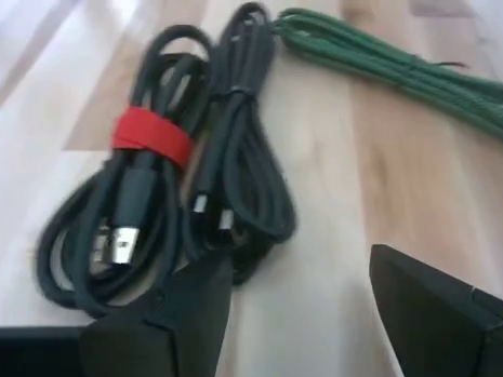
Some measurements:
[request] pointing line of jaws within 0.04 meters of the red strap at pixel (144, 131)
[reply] no
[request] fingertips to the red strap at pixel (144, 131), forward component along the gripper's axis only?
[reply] 31 millimeters more.
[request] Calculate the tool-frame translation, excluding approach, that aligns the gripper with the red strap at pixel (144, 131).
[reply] It's 56 millimeters to the left and 33 millimeters up.
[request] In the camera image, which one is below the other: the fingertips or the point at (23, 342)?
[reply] In the camera image, the point at (23, 342) is below the fingertips.
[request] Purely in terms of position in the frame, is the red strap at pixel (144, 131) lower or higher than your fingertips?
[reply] The red strap at pixel (144, 131) is higher in the frame.
